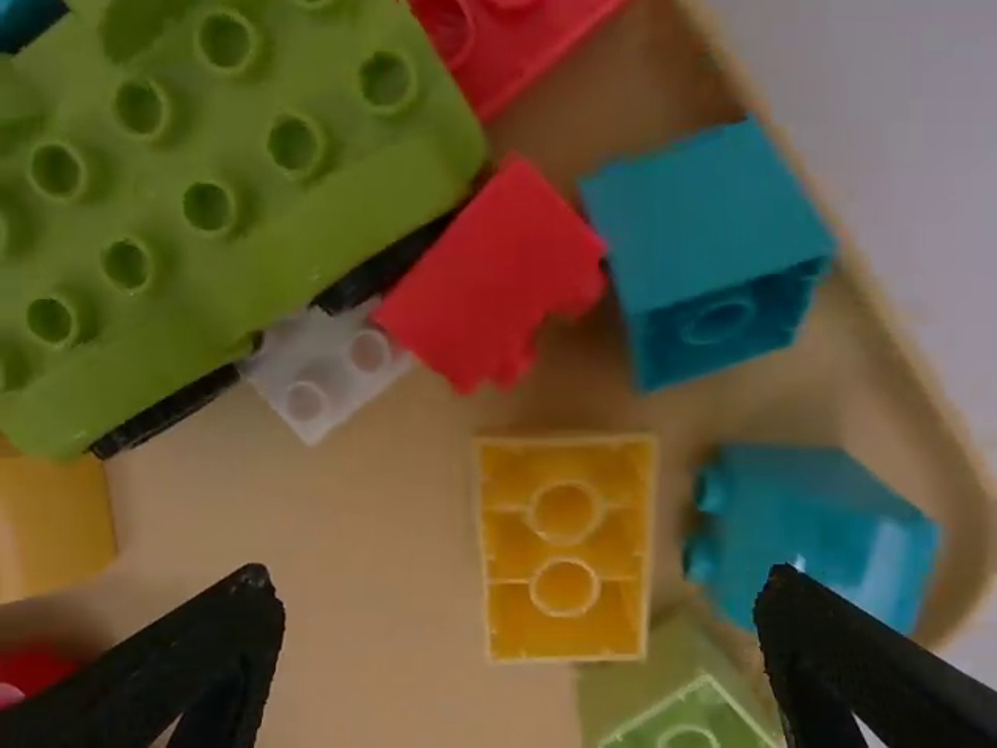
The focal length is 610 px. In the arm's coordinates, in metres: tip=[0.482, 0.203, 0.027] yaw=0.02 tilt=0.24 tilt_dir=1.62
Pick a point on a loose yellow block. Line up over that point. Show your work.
Loose yellow block: pixel (564, 541)
Going straight down, the gripper lands at: (515, 536)
Gap right in the image ≈ 0.010 m
Gap up in the image ≈ 0.000 m
Image right, in the arm's axes = (cos(yaw), sin(yaw)) = (cos(0.02), sin(0.02)) = (1.000, 0.020)
Image up, in the arm's axes = (-sin(yaw), cos(yaw)) = (-0.020, 1.000)
Move = gap right · image right + gap up · image up = 0.010 · (1.000, 0.020) + 0.000 · (-0.020, 1.000) = (0.010, 0.000) m
Goal = tip + move = (0.482, 0.203) + (0.010, 0.000) = (0.492, 0.203) m
Length of the move = √(0.010² + 0.000²) = 0.010 m
Lined up to begin with (within 0.02 m)? 0.010 < 0.02, so yes
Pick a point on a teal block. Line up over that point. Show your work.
Teal block: pixel (818, 530)
Going straight down, the gripper lands at: (515, 536)
Gap right in the image ≈ 0.055 m
Gap up in the image ≈ 0.003 m
Image right, in the arm's axes = (cos(yaw), sin(yaw)) = (cos(0.02), sin(0.02)) = (1.000, 0.020)
Image up, in the arm's axes = (-sin(yaw), cos(yaw)) = (-0.020, 1.000)
Move = gap right · image right + gap up · image up = 0.055 · (1.000, 0.020) + 0.003 · (-0.020, 1.000) = (0.055, 0.004) m
Goal = tip + move = (0.482, 0.203) + (0.055, 0.004) = (0.537, 0.207) m
Length of the move = √(0.055² + 0.004²) = 0.055 m
Lined up to begin with (within 0.02 m)? 0.055 ≥ 0.02, so no
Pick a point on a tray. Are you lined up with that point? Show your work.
Tray: pixel (359, 546)
Going straight down, the gripper lands at: (515, 536)
Gap right in the image ≈ -0.035 m
Gap up in the image ≈ -0.013 m
Image right, in the arm's axes = (cos(yaw), sin(yaw)) = (cos(0.02), sin(0.02)) = (1.000, 0.020)
Image up, in the arm's axes = (-sin(yaw), cos(yaw)) = (-0.020, 1.000)
Move = gap right · image right + gap up · image up = -0.035 · (1.000, 0.020) + (-0.013) · (-0.020, 1.000) = (-0.035, -0.014) m
Goal = tip + move = (0.482, 0.203) + (-0.035, -0.014) = (0.447, 0.189) m
Length of the move = √((-0.035)² + (-0.014)²) = 0.038 m
Lined up (within 0.02 m)? 0.038 ≥ 0.02, so no
